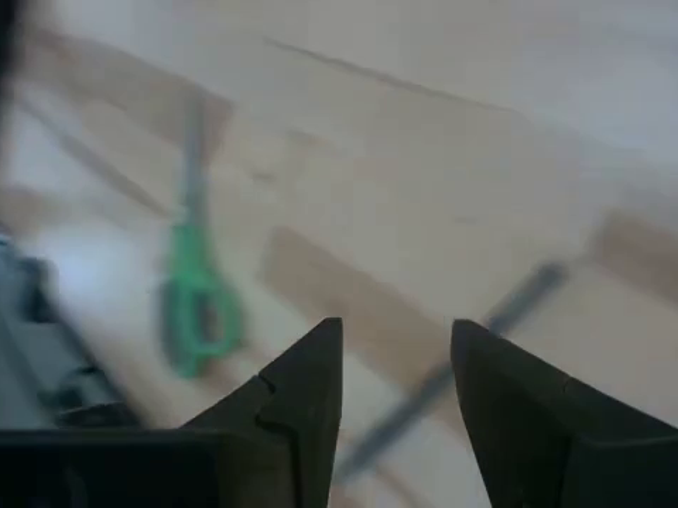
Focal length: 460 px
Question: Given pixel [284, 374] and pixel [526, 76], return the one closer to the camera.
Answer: pixel [284, 374]

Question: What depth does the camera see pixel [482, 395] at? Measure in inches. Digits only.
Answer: 3.4

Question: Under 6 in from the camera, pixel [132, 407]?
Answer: nope

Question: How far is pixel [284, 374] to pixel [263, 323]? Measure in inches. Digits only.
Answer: 8.0

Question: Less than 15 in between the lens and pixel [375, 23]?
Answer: yep

